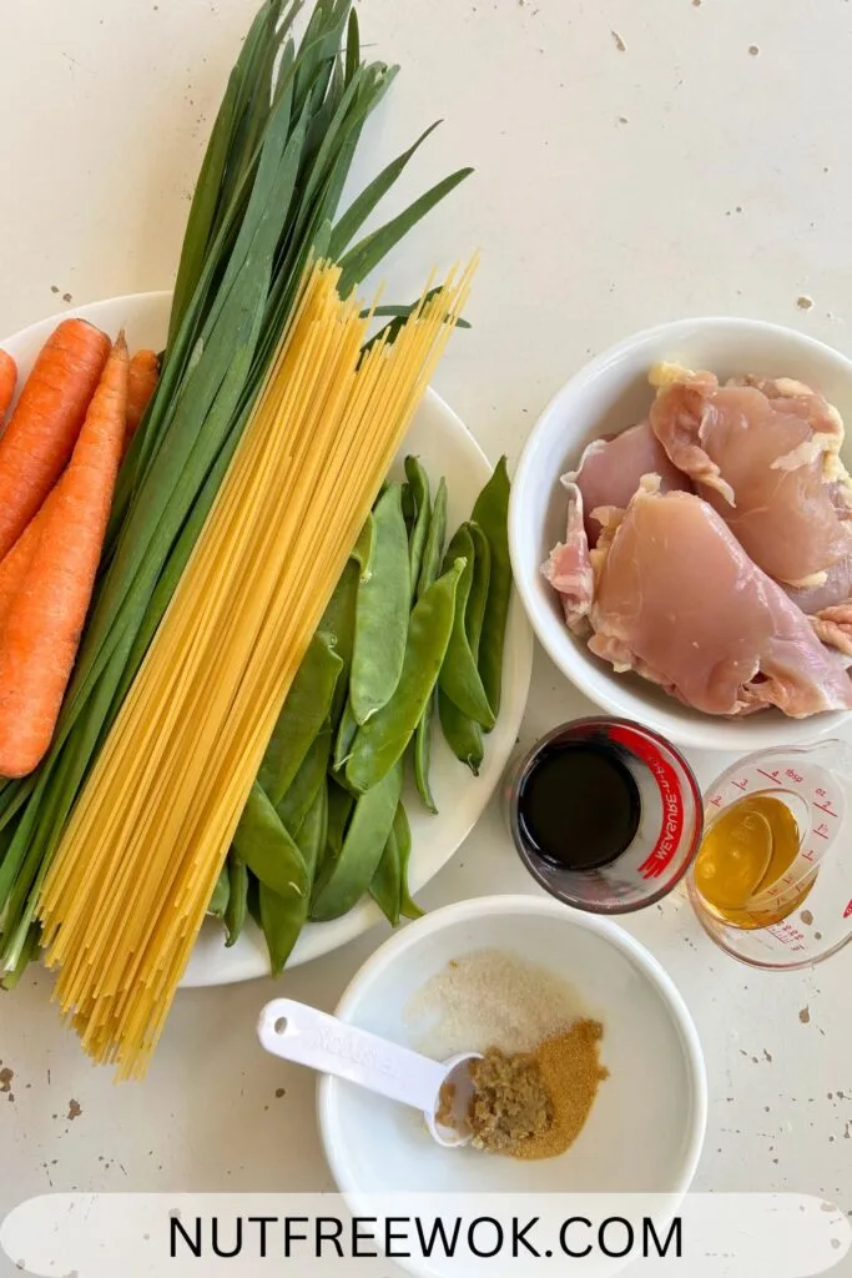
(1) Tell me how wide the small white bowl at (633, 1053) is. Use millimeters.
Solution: Measured across, the small white bowl at (633, 1053) comes to 115 mm.
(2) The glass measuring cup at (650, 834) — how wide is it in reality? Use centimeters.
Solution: The glass measuring cup at (650, 834) measures 5.9 cm across.
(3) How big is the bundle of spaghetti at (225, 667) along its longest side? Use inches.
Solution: Based on the photo, the length of the bundle of spaghetti at (225, 667) is estimated at 9.7 in.
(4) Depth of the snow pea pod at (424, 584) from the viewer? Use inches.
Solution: The snow pea pod at (424, 584) sits 15.2 in from the camera.
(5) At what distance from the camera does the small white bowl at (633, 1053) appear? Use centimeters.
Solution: The small white bowl at (633, 1053) has a depth from the camera of 39.5 cm.
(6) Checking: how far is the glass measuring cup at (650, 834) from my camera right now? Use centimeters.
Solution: The estimated depth of the glass measuring cup at (650, 834) from the camera is 39.7 cm.
